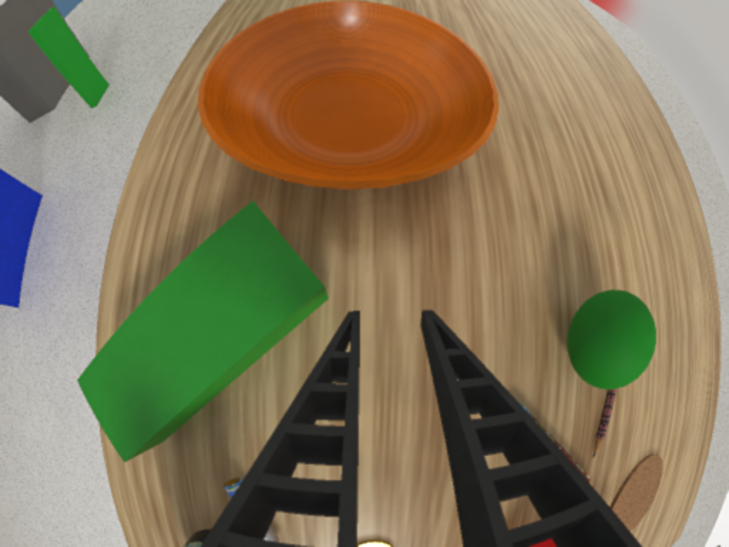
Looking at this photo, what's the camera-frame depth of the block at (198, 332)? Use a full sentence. The block at (198, 332) has a depth from the camera of 9.8 cm.
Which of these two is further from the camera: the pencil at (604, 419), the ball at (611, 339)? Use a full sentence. Ranking the pencil at (604, 419) and the ball at (611, 339) by depth, the farther comes out as the pencil.
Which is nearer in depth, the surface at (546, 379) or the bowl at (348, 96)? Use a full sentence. Of the surface at (546, 379) and the bowl at (348, 96), the one in front from the camera's view is the surface at (546, 379).
